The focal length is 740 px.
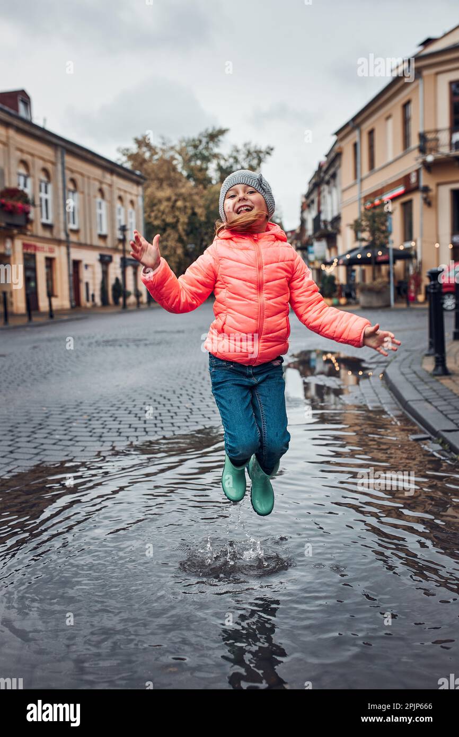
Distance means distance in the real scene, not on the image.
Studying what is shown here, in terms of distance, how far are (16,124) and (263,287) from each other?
101 ft

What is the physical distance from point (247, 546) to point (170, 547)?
13.9 inches

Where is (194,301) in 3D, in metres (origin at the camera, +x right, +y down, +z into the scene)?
(-0.15, -0.29, 3.23)

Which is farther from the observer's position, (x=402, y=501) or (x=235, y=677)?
(x=402, y=501)

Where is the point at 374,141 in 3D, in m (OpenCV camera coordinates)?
(6.65, -10.36, 33.84)

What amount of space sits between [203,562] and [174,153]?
50087 mm

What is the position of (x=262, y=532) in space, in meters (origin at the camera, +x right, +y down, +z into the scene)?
(0.16, 0.79, 3.58)

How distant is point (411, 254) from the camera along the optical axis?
88.5 ft

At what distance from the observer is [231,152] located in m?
58.0

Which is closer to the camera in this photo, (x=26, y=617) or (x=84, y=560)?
(x=26, y=617)

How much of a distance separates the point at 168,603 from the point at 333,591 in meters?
0.64

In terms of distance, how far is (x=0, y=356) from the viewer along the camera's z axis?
13.1m

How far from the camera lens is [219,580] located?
2.98m

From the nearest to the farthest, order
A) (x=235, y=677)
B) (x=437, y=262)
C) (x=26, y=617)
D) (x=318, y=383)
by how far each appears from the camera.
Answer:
(x=235, y=677) → (x=26, y=617) → (x=318, y=383) → (x=437, y=262)

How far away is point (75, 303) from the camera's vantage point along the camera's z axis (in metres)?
37.3

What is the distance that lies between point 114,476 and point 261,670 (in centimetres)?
263

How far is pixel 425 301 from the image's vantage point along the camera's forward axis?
2745 centimetres

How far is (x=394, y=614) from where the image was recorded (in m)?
2.65

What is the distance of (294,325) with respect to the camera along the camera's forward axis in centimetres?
1956

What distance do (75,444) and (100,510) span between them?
6.20ft

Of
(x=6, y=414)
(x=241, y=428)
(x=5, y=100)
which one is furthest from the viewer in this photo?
(x=5, y=100)

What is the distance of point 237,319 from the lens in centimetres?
314

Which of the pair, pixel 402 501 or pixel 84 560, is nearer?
pixel 84 560
